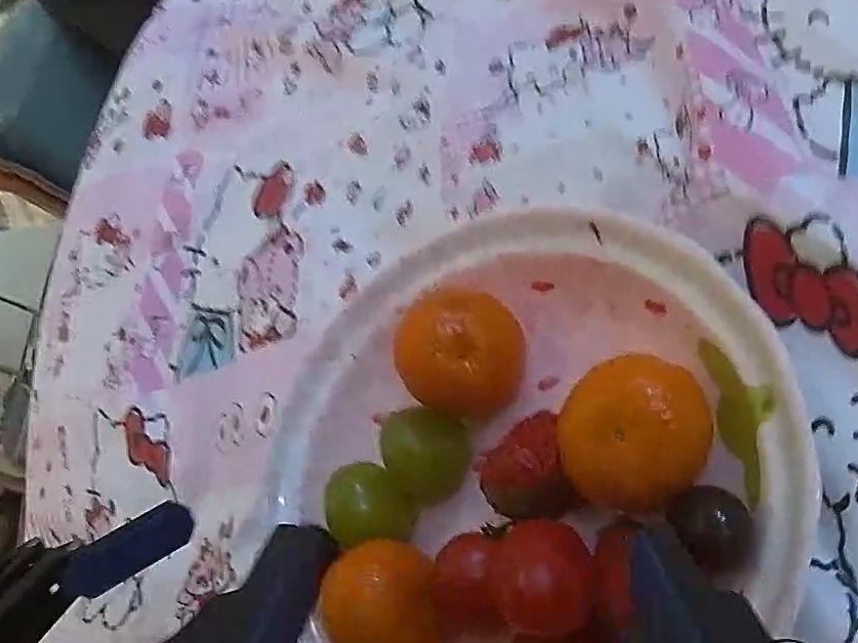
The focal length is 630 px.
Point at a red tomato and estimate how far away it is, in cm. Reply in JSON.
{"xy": [543, 573], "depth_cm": 15.5}
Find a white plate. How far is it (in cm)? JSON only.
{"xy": [701, 266], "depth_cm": 16.8}
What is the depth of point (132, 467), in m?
0.316
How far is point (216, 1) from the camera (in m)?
0.414
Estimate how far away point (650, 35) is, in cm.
21.6
